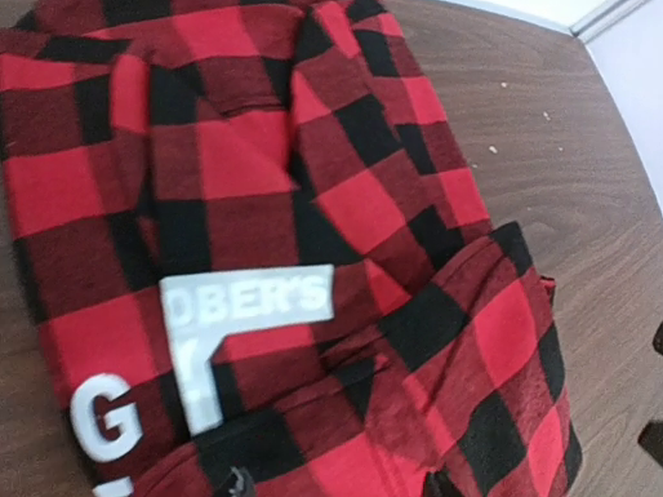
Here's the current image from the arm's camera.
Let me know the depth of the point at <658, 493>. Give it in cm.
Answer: Looks like 32 cm.
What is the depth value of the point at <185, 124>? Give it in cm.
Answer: Close to 18 cm.
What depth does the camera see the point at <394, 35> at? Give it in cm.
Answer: Estimated at 29 cm.
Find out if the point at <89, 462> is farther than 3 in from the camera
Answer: Yes.
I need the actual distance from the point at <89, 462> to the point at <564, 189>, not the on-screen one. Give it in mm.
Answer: It's about 398 mm.
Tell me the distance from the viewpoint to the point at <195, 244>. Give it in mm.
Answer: Close to 181 mm.
